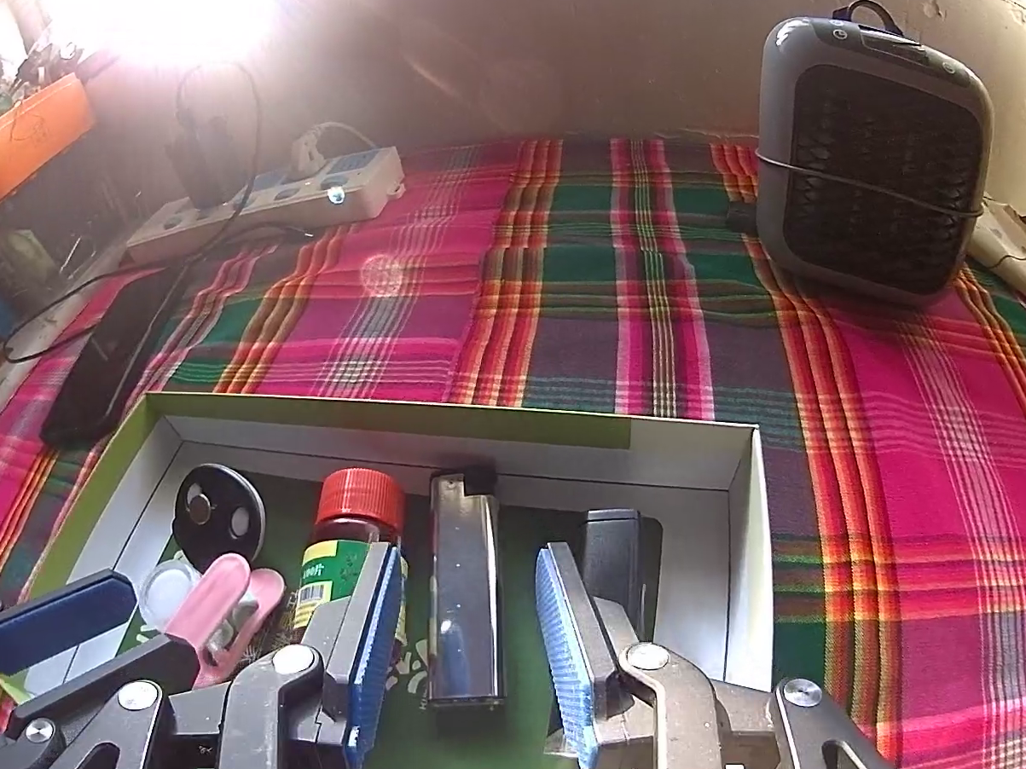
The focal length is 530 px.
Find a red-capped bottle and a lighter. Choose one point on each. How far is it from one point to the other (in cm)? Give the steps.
Red-capped bottle: pixel (351, 531), depth: about 14.4 cm
Lighter: pixel (465, 586), depth: about 14.7 cm
Gap across the image: about 3.6 cm
Depth gap = 14.7 - 14.4 = 0.3 cm
Total distance = sqrt(gap across the image^2 + depth gap^2) = sqrt(3.6^2 + 0.3^2) = 3.6 cm
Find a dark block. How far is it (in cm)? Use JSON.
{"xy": [617, 550], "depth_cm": 12.9}
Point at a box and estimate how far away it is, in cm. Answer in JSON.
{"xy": [744, 536], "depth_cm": 13.3}
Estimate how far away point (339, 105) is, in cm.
38.0
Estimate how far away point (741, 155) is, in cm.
30.8
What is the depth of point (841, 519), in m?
0.142
